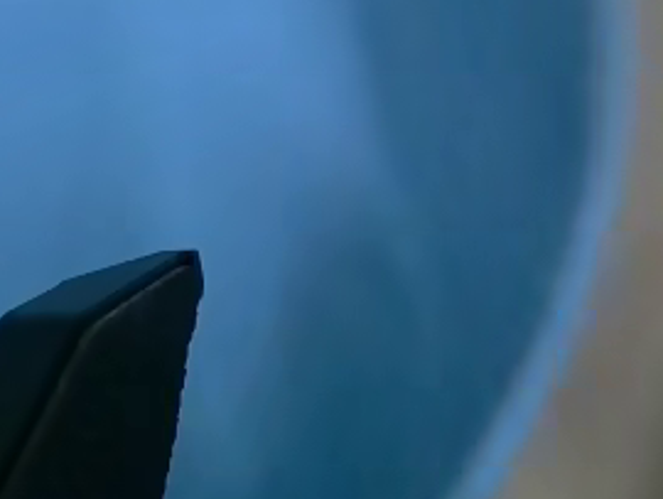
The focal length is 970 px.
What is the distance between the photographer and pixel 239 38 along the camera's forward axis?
5.79 inches

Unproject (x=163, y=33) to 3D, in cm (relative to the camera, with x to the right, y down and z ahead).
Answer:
(-2.5, -3.3, 15.0)

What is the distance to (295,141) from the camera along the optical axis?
14.0 centimetres

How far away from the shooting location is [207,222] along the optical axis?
0.140 m

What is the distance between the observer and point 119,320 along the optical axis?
83 millimetres

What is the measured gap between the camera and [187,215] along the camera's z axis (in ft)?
0.464

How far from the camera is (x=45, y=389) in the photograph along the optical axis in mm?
72

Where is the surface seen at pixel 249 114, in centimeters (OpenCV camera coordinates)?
(-1.2, -2.0, 14.4)

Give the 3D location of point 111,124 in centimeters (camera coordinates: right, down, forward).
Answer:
(-3.2, -1.9, 14.8)

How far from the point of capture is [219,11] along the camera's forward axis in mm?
149

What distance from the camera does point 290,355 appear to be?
12.8 cm

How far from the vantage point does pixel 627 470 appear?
0.397 feet
